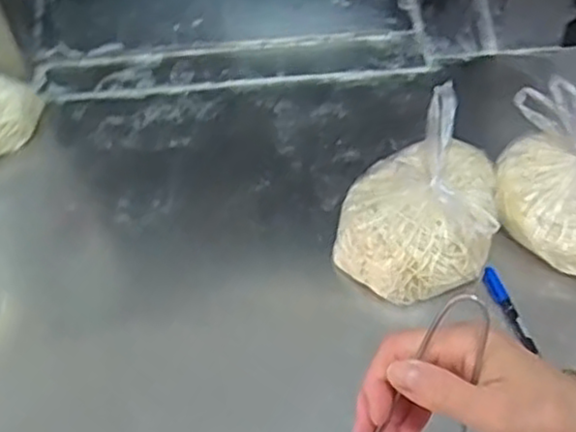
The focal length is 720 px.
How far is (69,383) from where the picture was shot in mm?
735

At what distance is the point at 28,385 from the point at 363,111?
1.725 ft

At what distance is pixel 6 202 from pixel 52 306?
178 millimetres

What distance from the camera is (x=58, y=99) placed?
101.1 centimetres

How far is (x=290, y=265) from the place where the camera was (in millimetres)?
786

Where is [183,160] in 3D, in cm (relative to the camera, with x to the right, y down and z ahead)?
(-13.0, -6.9, 90.5)

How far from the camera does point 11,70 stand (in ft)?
3.259

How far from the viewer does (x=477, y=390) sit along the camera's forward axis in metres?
0.344

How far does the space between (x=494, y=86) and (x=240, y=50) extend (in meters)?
0.364

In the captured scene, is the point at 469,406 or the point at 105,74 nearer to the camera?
the point at 469,406

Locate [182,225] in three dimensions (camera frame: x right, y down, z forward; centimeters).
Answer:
(-11.9, 1.1, 82.4)

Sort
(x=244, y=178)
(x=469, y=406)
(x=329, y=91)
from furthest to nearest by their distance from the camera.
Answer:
(x=329, y=91) → (x=244, y=178) → (x=469, y=406)

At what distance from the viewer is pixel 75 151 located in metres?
0.938

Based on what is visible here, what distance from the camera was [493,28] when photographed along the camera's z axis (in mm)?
1027

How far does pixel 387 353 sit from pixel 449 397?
0.041 m

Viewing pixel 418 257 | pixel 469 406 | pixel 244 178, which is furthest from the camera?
pixel 244 178

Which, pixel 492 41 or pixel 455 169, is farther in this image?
pixel 492 41

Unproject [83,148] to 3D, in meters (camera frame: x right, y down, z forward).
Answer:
(-0.262, -0.086, 0.941)

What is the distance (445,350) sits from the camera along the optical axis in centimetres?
36.0

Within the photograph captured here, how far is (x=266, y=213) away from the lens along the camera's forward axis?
2.771 feet

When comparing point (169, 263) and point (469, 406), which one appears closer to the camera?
point (469, 406)

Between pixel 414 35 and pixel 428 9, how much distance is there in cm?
7.4

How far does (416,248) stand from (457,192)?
0.071m
